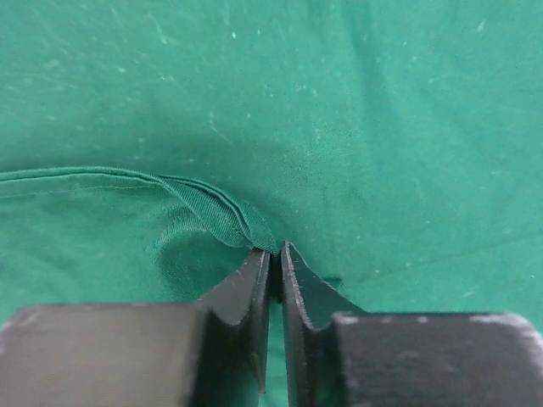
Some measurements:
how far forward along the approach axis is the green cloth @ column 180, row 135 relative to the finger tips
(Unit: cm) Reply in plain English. Roughly 6.6 cm ahead of the tips.
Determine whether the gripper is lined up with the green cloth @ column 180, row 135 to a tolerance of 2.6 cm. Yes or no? no
